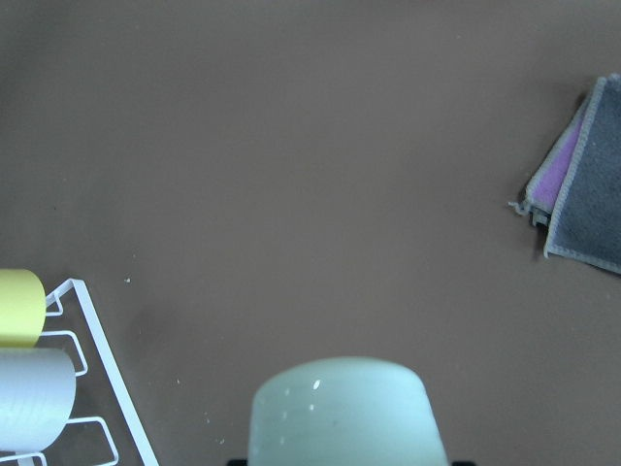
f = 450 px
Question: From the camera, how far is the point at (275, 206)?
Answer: 40.6 centimetres

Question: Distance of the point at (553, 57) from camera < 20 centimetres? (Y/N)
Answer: N

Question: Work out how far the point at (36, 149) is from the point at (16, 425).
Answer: 33.7 centimetres

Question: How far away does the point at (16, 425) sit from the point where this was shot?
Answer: 31.0 centimetres

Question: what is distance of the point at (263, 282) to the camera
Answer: 39.5 centimetres

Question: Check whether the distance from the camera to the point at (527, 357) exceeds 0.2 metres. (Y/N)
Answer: Y

